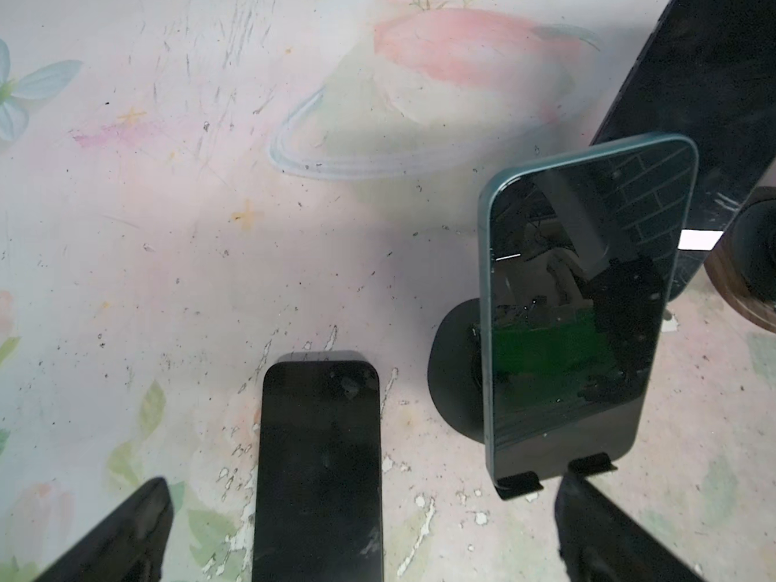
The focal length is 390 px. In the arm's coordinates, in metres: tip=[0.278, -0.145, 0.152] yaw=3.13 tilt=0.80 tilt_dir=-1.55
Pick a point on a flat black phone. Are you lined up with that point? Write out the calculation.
Flat black phone: pixel (320, 460)
Where the gripper would land if lowered vertically: (364, 447)
Gap right in the image: about -0.025 m
Gap up in the image: about -0.006 m
Image right, in the arm's axes = (cos(yaw), sin(yaw)) = (cos(3.13), sin(3.13)) = (-1.000, 0.012)
Image up, in the arm's axes = (-sin(yaw), cos(yaw)) = (-0.012, -1.000)
Move = gap right * image right + gap up * image up = -0.025 * (-1.000, 0.012) + (-0.006) * (-0.012, -1.000) = (0.025, 0.006) m
Goal = tip + move = (0.278, -0.145) + (0.025, 0.006) = (0.303, -0.139) m
Distance to move = sqrt(0.025^2 + 0.006^2) = 0.026 m
Lined up (within 0.02 m)? 0.026 >= 0.02, so no
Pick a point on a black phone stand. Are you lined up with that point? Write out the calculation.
Black phone stand: pixel (457, 374)
Where the gripper would land if lowered vertically: (364, 447)
Gap right in the image: about 0.058 m
Gap up in the image: about 0.039 m
Image right, in the arm's axes = (cos(yaw), sin(yaw)) = (cos(3.13), sin(3.13)) = (-1.000, 0.012)
Image up, in the arm's axes = (-sin(yaw), cos(yaw)) = (-0.012, -1.000)
Move = gap right * image right + gap up * image up = 0.058 * (-1.000, 0.012) + 0.039 * (-0.012, -1.000) = (-0.058, -0.038) m
Goal = tip + move = (0.278, -0.145) + (-0.058, -0.038) = (0.220, -0.183) m
Distance to move = sqrt((-0.058)^2 + (-0.038)^2) = 0.069 m
Lined up (within 0.02 m)? 0.069 >= 0.02, so no
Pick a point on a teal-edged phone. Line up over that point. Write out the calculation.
Teal-edged phone: pixel (583, 310)
Where the gripper would land if lowered vertically: (364, 447)
Gap right in the image: about 0.083 m
Gap up in the image: about 0.051 m
Image right, in the arm's axes = (cos(yaw), sin(yaw)) = (cos(3.13), sin(3.13)) = (-1.000, 0.012)
Image up, in the arm's axes = (-sin(yaw), cos(yaw)) = (-0.012, -1.000)
Move = gap right * image right + gap up * image up = 0.083 * (-1.000, 0.012) + 0.051 * (-0.012, -1.000) = (-0.084, -0.050) m
Goal = tip + move = (0.278, -0.145) + (-0.084, -0.050) = (0.194, -0.195) m
Distance to move = sqrt((-0.084)^2 + (-0.050)^2) = 0.098 m
Lined up already (within 0.02 m)? 0.098 >= 0.02, so no
